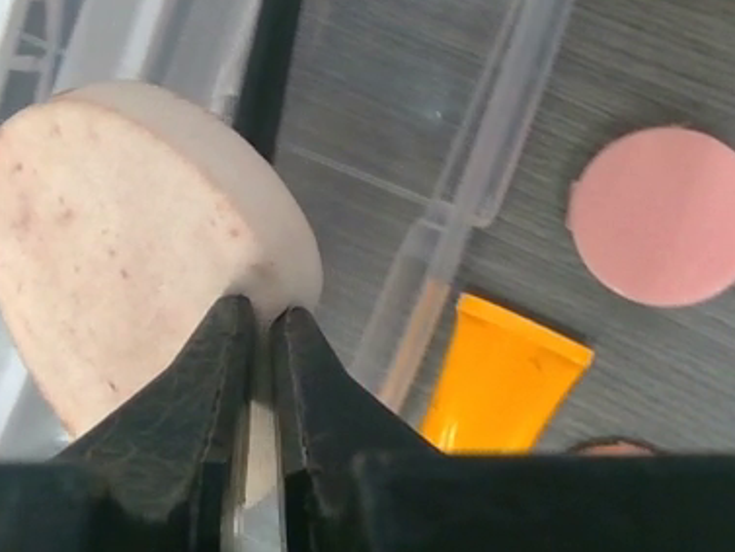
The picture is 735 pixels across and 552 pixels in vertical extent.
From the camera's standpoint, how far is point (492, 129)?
0.934ft

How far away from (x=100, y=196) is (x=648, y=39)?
7.75 inches

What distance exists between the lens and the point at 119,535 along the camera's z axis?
0.041 metres

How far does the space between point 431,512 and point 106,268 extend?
0.132 metres

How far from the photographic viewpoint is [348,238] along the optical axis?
0.309 metres

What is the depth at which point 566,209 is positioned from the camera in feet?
0.945

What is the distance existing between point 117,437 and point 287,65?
156 mm

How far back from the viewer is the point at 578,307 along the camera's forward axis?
292 millimetres

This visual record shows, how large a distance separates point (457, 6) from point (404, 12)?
1.8cm

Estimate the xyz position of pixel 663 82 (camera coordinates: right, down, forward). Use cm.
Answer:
(9.3, -6.2, 27.6)

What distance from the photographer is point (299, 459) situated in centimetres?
8.2

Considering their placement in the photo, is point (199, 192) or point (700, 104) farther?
point (700, 104)

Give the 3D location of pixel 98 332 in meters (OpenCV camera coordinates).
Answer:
(-0.053, 0.011, 0.163)

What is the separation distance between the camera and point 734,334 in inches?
11.09

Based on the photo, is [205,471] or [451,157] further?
[451,157]

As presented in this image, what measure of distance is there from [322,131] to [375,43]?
0.036 m

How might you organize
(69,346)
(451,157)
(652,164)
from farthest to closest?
(451,157)
(652,164)
(69,346)

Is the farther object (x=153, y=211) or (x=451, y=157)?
(x=451, y=157)

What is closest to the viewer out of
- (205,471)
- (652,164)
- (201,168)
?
(205,471)

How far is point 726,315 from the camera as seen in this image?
28.1 cm

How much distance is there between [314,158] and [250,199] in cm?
17.5

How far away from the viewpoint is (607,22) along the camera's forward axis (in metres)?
0.278

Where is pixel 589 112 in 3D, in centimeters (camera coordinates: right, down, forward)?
(7.2, -5.4, 28.3)
